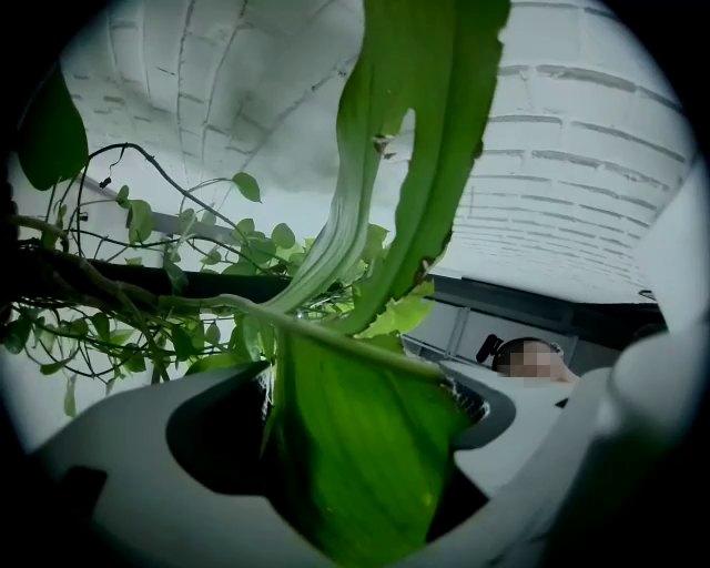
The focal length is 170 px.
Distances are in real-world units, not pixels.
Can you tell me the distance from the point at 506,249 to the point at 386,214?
520mm

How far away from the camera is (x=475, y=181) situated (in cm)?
26.5

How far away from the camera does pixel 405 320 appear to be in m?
0.292

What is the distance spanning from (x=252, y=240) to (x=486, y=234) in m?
0.758

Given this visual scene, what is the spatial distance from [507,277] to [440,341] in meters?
1.061

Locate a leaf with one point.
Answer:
[367, 477]

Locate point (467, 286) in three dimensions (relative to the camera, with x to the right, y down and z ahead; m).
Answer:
(1.479, 0.062, 1.916)

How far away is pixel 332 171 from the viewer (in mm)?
369

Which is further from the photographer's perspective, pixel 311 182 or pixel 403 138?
pixel 311 182

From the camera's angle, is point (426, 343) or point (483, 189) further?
point (426, 343)

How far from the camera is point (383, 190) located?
0.414 metres

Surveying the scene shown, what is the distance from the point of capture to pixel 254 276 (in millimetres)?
364

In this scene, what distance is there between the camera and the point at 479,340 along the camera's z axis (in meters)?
1.527

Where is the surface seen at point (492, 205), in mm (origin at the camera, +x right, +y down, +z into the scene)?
(341, -188, 320)

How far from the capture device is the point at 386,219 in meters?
0.618

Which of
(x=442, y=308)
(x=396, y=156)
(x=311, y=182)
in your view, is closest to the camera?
(x=396, y=156)

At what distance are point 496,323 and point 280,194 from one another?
7.070 feet

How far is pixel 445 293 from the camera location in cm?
208.6
